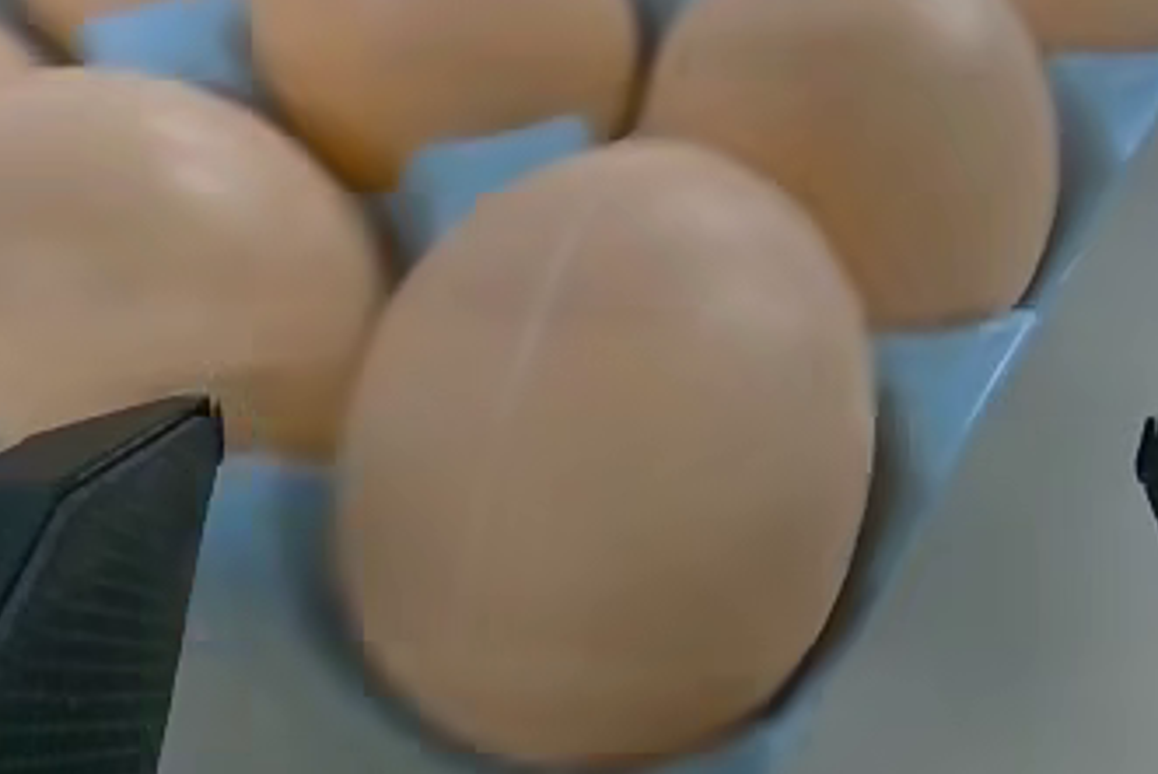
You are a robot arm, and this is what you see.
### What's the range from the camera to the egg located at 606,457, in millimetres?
Maybe 93 millimetres.

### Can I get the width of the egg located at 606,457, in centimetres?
roughly 3.9 centimetres

